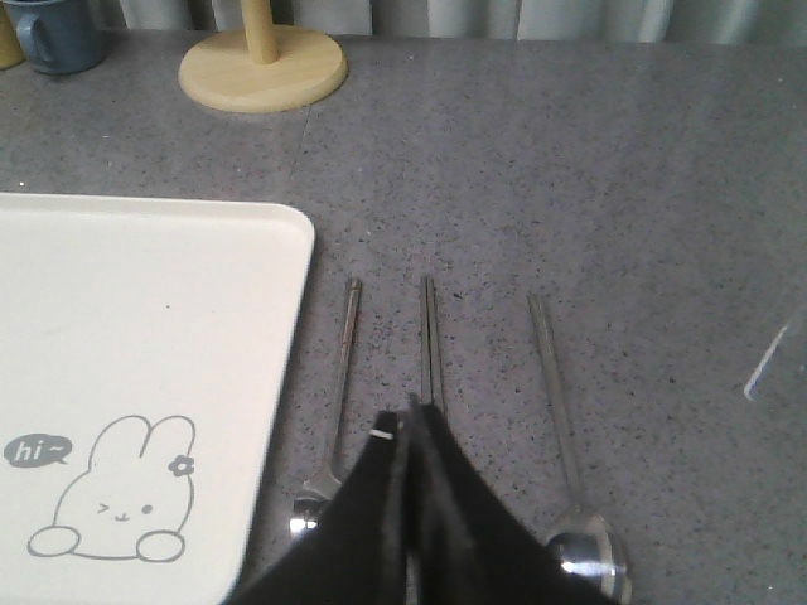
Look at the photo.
As seen in the photo, from the thin shiny utensil seen at (318, 490) the gripper is off to the right.
Horizontal move in the image needed to bring the spoon seen at (586, 547) to the thin shiny utensil seen at (318, 490): left.
Gripper direction (vertical, image) to get closer to the thin shiny utensil seen at (318, 490): down.
